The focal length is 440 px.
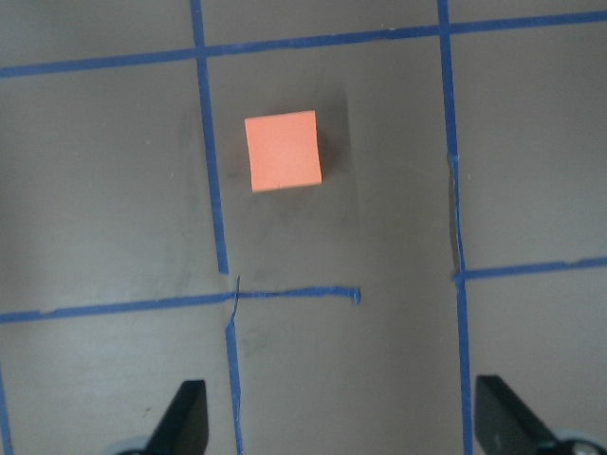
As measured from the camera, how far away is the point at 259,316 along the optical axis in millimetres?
448

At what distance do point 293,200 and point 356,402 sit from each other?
0.719ft

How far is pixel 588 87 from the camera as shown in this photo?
0.427m

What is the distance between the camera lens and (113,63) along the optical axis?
42.3cm

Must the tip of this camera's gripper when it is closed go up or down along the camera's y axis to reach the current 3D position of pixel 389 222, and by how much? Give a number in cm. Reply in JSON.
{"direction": "up", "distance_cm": 6.5}

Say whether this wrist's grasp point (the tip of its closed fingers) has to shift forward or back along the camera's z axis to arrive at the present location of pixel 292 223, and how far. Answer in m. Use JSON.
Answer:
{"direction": "forward", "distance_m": 0.279}

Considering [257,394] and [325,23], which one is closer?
[325,23]

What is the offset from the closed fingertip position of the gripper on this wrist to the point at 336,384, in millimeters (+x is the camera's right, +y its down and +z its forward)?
(20, 103, 295)

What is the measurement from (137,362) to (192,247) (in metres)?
0.133

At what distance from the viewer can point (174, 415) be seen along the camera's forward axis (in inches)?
4.77

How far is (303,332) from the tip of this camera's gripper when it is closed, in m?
0.294

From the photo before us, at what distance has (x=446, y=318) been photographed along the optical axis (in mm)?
449

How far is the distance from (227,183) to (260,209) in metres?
0.042

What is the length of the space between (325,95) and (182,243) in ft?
0.667

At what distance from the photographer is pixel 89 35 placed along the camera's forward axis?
1.380ft

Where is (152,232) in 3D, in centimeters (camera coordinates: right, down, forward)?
(-15.2, 0.4, 44.0)

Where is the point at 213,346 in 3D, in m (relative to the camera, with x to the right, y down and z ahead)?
(-0.093, 0.120, 0.451)

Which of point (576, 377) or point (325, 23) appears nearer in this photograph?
point (325, 23)

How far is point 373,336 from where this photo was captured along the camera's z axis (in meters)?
0.450

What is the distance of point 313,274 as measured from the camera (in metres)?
0.444

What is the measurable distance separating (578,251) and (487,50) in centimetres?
22.0

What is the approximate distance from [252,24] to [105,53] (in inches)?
5.68

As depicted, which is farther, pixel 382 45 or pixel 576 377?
pixel 576 377

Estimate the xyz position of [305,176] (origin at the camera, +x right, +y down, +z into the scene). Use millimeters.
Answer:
(1, -45, 378)

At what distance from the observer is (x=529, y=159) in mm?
434
